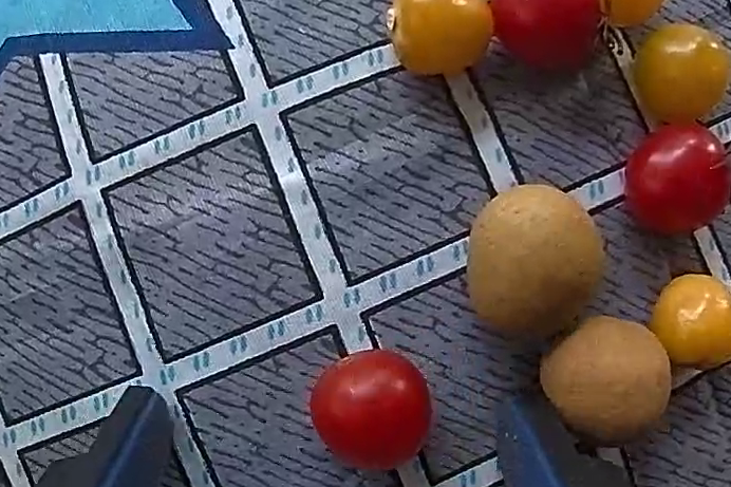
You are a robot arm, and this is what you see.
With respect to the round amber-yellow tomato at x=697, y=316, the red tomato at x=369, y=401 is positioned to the left in the frame.
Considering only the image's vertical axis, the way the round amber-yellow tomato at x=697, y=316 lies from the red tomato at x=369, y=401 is up.
